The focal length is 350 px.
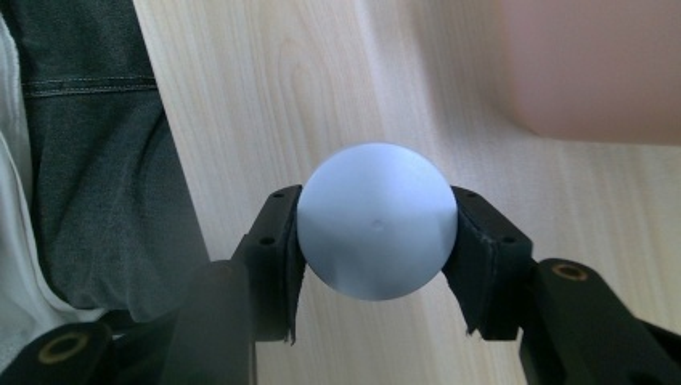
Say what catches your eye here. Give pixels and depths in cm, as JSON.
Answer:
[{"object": "pale blue-white ball", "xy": [375, 220], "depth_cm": 8.6}]

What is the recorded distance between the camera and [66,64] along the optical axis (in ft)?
0.776

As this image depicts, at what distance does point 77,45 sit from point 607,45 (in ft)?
1.038

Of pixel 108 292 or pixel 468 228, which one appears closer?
pixel 468 228

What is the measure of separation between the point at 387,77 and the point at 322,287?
0.117m

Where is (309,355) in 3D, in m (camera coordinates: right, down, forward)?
(-0.018, 0.094, 0.200)

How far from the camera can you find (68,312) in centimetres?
27.9

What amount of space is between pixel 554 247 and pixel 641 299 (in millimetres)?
53

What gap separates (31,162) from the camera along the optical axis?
0.234m

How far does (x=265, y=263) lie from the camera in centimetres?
7.3

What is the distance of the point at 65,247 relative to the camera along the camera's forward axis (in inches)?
9.79

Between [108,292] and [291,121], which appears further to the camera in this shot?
[108,292]

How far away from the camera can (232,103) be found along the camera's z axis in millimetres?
181

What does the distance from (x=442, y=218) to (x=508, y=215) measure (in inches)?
4.36

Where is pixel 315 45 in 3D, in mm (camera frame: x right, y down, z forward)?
(-12, -73, 173)

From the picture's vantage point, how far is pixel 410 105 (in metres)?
0.174

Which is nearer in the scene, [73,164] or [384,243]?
[384,243]

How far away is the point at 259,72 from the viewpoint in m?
0.177
